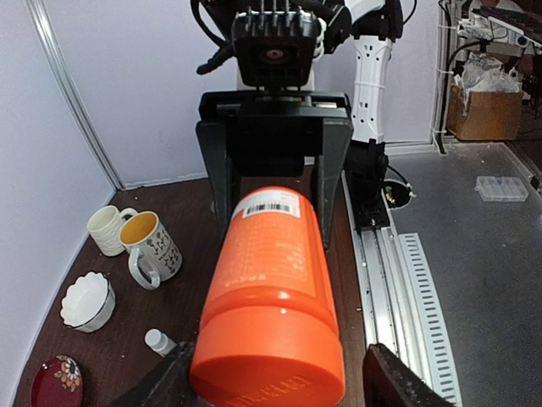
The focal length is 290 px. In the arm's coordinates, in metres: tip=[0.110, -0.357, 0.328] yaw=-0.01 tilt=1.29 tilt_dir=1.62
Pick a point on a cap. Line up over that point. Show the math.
Cap: at (267, 356)
Where the gripper would land: (282, 360)
Offset right in the image ≈ 0.001 m
Offset up in the image ≈ -0.009 m
Image right, in the arm's axes = (cos(yaw), sin(yaw)) = (cos(-0.01), sin(-0.01)) = (1.000, -0.010)
Image up, in the arm's axes = (-sin(yaw), cos(yaw)) = (0.010, 1.000)
Move = offset right × image right + offset up × image up = 0.001 × (1.000, -0.010) + (-0.009) × (0.010, 1.000) = (0.001, -0.009) m
Target = tip + move = (0.110, -0.357) + (0.001, -0.009) = (0.111, -0.366) m
Distance to move = √(0.001² + (-0.009)²) = 0.009 m
Lined up to begin with (within 0.02 m)? 0.009 < 0.02, so yes
